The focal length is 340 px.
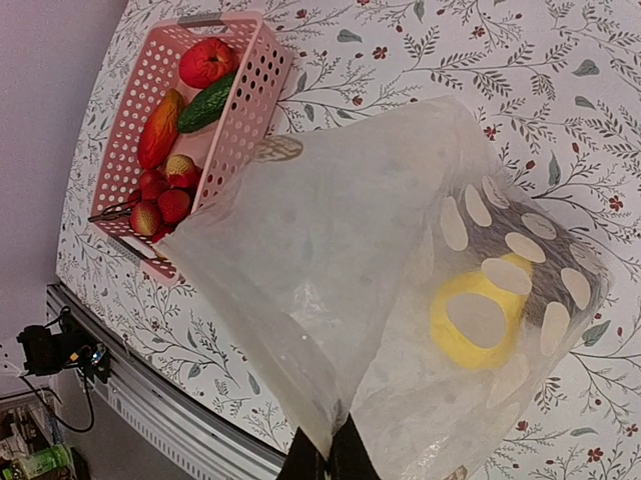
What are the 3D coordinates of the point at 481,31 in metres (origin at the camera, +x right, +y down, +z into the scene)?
(0.162, -0.210, 0.278)

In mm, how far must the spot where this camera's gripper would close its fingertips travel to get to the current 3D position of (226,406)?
361

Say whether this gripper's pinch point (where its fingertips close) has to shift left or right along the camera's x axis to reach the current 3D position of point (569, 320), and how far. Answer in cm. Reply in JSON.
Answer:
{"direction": "right", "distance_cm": 20.0}

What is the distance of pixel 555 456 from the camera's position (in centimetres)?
23.5

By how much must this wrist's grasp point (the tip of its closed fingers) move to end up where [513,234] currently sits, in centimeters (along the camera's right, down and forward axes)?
(15.2, -5.5, 15.3)

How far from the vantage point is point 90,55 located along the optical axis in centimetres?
56.6

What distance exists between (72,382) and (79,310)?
19.5 cm

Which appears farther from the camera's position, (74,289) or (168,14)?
(74,289)

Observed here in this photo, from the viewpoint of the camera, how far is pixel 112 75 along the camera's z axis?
0.532 meters

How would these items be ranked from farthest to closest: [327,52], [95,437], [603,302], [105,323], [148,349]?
[95,437] > [105,323] > [148,349] > [327,52] > [603,302]

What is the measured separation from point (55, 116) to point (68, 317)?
42.9 centimetres

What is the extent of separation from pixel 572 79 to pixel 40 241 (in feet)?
3.145

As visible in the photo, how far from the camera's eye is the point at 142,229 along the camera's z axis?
1.100 ft

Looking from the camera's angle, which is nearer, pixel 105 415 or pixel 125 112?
pixel 125 112

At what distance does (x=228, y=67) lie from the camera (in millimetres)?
373

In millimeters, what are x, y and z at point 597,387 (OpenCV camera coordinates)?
(258, 140, 226)

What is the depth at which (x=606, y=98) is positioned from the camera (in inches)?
8.96

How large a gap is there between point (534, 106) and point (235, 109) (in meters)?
0.285

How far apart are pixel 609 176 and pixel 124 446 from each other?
32.73 inches

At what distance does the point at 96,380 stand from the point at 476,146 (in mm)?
726

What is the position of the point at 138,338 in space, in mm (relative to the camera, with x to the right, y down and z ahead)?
(-285, 156, 464)

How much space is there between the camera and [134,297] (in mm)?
468

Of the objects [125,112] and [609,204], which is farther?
[125,112]

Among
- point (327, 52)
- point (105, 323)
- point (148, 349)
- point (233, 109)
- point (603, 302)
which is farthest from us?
point (105, 323)

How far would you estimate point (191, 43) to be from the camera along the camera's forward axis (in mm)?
397

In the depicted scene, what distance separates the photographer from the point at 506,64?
0.269 meters

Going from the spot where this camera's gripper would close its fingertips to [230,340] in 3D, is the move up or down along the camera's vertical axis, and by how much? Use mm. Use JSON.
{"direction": "down", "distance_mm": 71}
